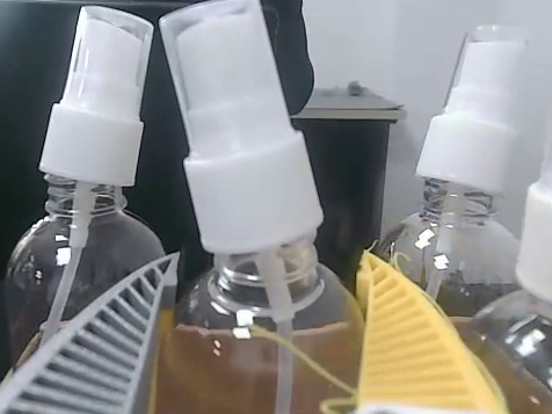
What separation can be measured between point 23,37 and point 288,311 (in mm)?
424

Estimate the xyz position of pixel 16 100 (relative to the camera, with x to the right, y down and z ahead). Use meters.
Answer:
(-0.230, -0.094, 0.457)

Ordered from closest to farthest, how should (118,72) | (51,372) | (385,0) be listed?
1. (51,372)
2. (118,72)
3. (385,0)

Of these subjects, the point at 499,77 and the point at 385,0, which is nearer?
the point at 499,77

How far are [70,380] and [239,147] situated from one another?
53 millimetres

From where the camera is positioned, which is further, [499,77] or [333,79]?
[333,79]

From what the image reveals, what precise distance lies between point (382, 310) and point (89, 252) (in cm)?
7.7

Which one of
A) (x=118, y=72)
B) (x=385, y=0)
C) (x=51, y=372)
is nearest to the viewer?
(x=51, y=372)

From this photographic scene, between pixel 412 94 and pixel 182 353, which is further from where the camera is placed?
pixel 412 94

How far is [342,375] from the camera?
110mm

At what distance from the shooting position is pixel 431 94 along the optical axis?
1458 mm

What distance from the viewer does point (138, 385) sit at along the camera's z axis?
89 mm

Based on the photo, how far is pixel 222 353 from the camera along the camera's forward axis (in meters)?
0.108

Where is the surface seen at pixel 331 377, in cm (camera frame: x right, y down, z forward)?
(1.1, 3.4, 10.9)

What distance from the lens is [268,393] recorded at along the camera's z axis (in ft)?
0.353

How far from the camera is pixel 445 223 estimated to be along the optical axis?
14.5 centimetres

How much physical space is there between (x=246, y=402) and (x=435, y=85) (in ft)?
4.782

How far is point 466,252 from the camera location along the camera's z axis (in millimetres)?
144

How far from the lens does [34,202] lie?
1.659 ft

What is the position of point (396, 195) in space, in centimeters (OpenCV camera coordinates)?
(35.6, -3.5, 158.1)

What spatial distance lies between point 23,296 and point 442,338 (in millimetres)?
107

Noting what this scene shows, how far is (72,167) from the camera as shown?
0.425 ft
